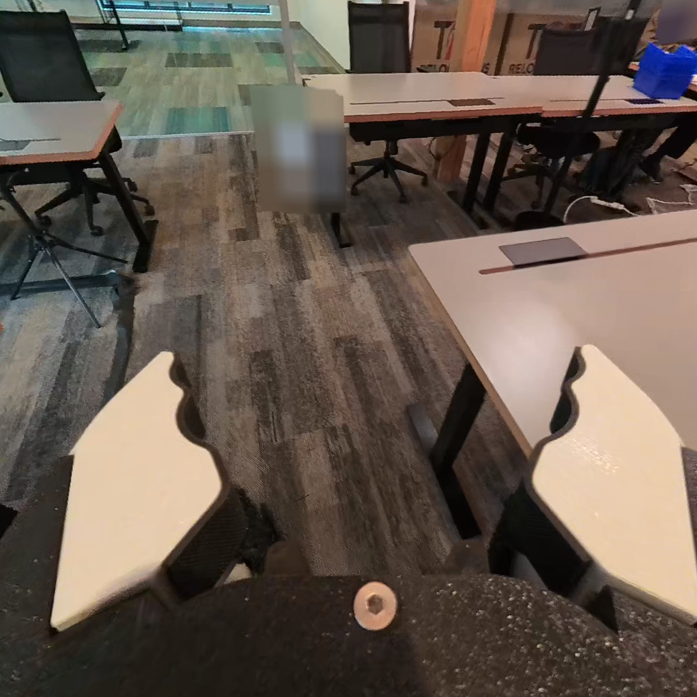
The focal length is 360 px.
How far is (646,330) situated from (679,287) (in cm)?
25.1

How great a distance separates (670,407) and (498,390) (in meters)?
0.34

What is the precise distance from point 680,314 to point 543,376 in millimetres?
471

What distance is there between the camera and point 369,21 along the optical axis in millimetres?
2434

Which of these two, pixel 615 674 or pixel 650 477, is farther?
pixel 650 477

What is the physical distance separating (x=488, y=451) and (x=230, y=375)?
3.885 ft

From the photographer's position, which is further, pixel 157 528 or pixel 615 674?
pixel 157 528

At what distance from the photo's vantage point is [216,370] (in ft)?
5.64

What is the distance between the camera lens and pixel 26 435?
59.61 inches

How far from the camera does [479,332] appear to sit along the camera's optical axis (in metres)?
0.81

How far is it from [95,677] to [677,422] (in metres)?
0.90

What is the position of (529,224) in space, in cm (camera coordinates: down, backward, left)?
(-87.9, -246.7, -129.2)

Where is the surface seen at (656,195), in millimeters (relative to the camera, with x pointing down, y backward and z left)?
(-1344, -2977, -2720)

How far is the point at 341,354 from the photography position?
5.847ft

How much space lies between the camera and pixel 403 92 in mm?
2035

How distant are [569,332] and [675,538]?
888 mm

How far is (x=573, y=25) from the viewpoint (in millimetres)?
3797

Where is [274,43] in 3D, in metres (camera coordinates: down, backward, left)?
(-3.870, -4.749, 0.915)

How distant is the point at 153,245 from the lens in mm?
2410

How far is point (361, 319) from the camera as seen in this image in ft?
6.40
